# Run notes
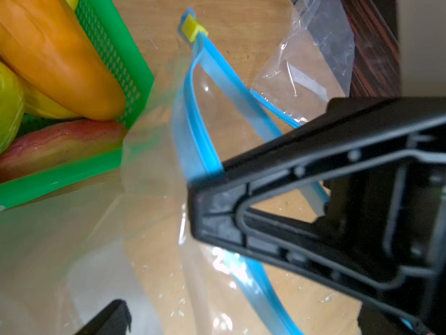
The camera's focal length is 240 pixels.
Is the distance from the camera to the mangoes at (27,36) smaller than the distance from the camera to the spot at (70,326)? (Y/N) Y
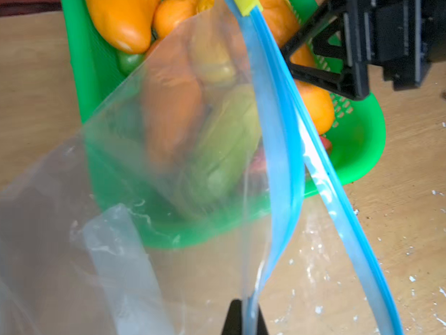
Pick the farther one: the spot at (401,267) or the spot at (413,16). spot at (401,267)
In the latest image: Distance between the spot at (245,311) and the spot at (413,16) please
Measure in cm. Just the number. 15.9
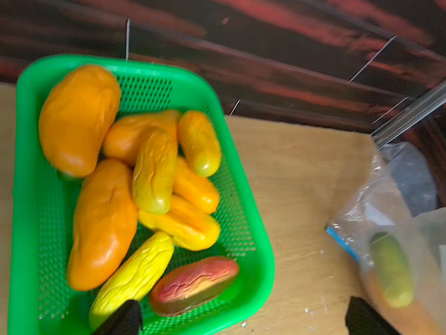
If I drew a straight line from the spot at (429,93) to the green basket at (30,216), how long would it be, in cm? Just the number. 83.0
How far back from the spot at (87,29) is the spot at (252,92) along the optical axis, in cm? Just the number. 15.8
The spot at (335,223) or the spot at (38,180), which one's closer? spot at (38,180)
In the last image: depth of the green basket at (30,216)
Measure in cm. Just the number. 24.8
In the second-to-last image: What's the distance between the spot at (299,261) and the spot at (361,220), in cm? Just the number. 9.4
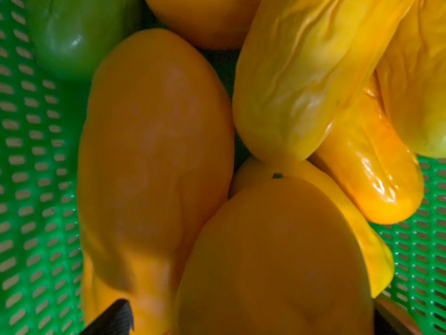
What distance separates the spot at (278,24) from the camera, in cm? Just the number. 8.6
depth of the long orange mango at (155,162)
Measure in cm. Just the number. 9.7
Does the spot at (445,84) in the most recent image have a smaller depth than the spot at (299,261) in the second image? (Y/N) Y
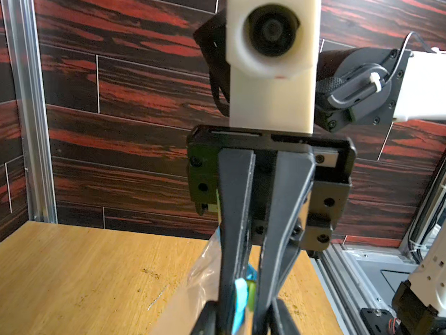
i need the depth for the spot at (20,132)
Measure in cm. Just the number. 53.1
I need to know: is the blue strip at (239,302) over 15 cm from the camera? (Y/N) N
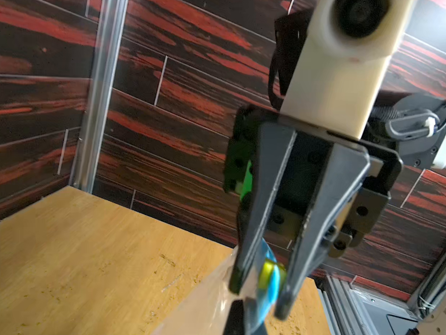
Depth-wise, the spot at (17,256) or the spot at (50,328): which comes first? spot at (50,328)
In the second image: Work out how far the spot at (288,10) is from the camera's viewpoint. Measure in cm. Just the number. 25.1
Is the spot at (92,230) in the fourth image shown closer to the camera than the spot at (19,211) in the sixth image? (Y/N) Y
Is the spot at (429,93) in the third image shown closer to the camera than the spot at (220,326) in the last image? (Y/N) N
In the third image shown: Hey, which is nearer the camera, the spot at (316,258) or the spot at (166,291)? spot at (166,291)
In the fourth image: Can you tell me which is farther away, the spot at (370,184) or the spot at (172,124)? spot at (370,184)
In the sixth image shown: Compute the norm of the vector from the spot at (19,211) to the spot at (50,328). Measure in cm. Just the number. 26.2
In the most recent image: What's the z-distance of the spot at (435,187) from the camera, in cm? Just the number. 58.2
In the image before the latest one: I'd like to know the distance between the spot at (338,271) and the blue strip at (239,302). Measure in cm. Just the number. 58.9
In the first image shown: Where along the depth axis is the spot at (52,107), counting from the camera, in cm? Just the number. 23.7
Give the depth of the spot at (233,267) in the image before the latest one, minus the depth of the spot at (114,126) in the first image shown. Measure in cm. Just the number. -16.1
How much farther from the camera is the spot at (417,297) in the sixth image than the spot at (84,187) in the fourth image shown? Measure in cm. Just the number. 55.6
